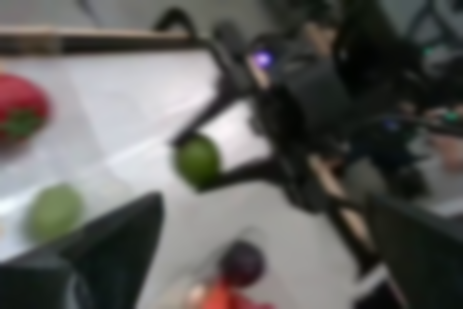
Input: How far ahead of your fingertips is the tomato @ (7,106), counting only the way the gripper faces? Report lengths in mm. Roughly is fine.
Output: 165
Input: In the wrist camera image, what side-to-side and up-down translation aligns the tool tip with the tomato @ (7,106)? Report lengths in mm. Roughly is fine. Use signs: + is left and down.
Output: 231, -12
